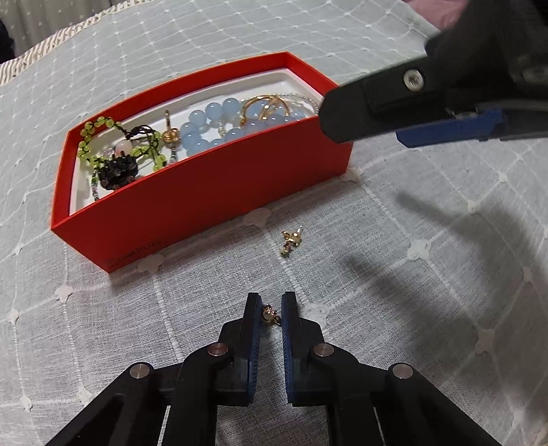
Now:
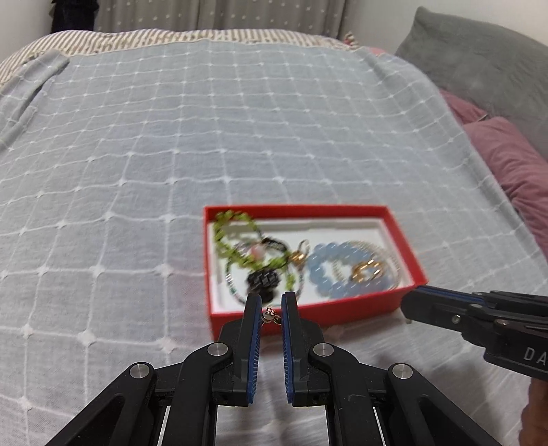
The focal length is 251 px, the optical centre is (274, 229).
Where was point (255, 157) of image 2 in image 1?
[158, 83]
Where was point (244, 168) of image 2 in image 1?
hidden
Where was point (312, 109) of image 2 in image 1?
[225, 28]
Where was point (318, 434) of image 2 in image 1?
hidden
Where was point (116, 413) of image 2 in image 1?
on the gripper
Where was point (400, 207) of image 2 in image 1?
[335, 72]
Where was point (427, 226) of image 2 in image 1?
hidden
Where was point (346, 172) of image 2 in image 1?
hidden
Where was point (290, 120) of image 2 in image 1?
[201, 43]
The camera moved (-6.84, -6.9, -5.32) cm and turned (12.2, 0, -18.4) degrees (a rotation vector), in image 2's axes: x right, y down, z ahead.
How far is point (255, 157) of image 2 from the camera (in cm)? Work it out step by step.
Same point in image 1: (158, 83)
Lens distortion: too large to triangulate
Estimated depth ≈ 37.0 cm
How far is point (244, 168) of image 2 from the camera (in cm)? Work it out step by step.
Same point in image 1: hidden, so can't triangulate
Estimated depth ≈ 34.6 cm
